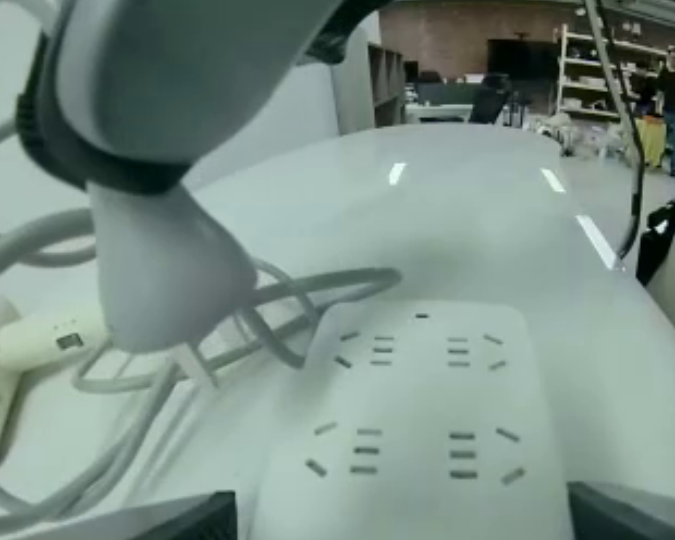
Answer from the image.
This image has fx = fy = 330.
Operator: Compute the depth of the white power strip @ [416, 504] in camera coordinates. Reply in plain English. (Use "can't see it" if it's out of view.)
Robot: The distance between the lens and the white power strip @ [416, 504] is 7.1 cm.
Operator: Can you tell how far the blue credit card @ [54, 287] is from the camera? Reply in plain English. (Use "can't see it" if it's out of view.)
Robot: can't see it
